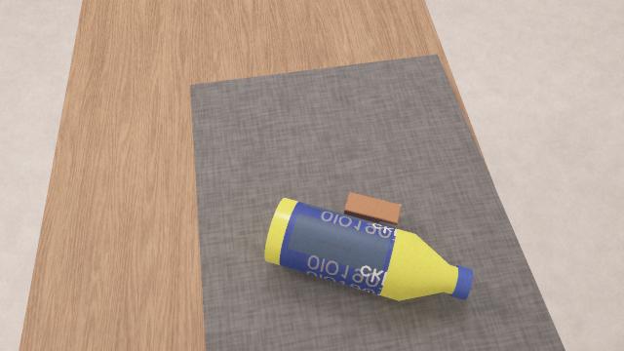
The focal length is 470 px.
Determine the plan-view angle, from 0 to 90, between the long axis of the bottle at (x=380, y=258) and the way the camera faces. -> 74 deg
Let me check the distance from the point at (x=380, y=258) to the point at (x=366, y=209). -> 6.9 centimetres
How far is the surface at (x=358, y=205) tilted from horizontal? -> 0 deg
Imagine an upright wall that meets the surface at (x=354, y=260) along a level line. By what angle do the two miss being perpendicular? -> 36 deg
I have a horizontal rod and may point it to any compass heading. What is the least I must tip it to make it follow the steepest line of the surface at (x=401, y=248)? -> 6 deg
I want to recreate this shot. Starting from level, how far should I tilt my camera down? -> 59 deg
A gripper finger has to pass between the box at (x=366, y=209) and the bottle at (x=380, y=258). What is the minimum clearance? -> 0.7 centimetres
